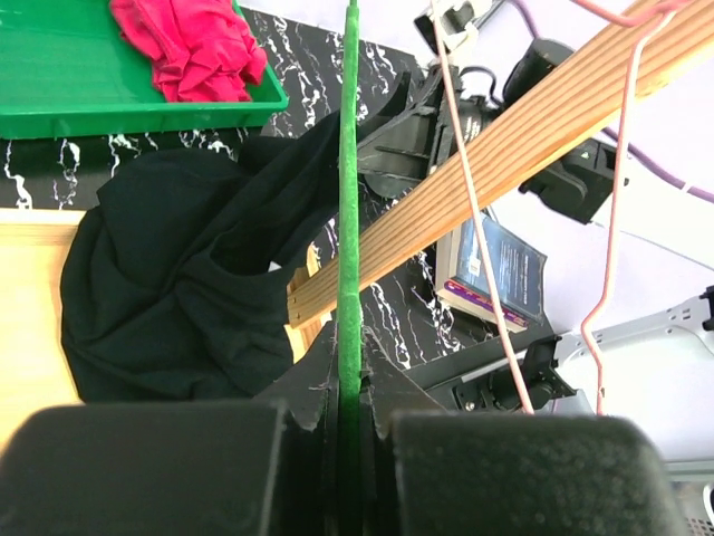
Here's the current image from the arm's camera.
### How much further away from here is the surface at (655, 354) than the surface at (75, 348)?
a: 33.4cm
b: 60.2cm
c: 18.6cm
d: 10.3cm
d

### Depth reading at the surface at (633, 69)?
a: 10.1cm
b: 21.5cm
b

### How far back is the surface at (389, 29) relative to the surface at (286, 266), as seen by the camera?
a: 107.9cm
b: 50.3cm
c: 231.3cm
b

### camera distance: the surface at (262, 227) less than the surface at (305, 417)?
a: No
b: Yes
a

